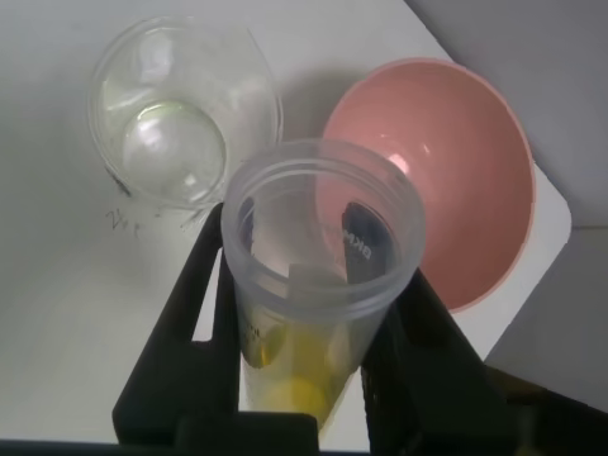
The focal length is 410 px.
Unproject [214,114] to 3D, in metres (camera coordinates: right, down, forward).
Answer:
(-0.061, -0.076, 0.273)

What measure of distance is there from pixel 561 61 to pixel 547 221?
0.483 ft

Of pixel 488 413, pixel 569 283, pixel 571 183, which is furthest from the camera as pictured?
pixel 569 283

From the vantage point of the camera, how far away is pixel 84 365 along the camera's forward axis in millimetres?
242

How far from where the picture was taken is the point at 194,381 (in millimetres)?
69

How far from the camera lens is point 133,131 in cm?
25.3

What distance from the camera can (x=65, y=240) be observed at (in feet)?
0.783

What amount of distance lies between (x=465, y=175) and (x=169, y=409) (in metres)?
0.278

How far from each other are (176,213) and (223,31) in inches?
5.03

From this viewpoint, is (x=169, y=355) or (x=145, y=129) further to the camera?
(x=145, y=129)

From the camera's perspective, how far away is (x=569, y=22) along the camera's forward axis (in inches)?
10.55

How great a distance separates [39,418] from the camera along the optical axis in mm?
232

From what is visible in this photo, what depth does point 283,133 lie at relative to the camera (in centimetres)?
29.3

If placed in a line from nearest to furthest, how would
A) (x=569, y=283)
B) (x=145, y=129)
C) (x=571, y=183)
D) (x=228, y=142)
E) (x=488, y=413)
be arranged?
1. (x=488, y=413)
2. (x=145, y=129)
3. (x=228, y=142)
4. (x=571, y=183)
5. (x=569, y=283)

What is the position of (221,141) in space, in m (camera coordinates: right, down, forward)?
(-0.056, -0.059, 0.274)

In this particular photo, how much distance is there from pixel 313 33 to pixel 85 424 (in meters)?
0.307

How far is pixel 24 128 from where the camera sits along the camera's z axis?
231mm

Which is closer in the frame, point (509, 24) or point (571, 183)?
point (509, 24)

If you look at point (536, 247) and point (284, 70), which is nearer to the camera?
point (284, 70)

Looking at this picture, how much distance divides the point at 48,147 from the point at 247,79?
13.7 cm

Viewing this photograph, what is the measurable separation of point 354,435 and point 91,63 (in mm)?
316

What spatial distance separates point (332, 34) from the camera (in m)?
0.308

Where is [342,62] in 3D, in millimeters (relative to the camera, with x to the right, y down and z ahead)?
(28, -123, 311)
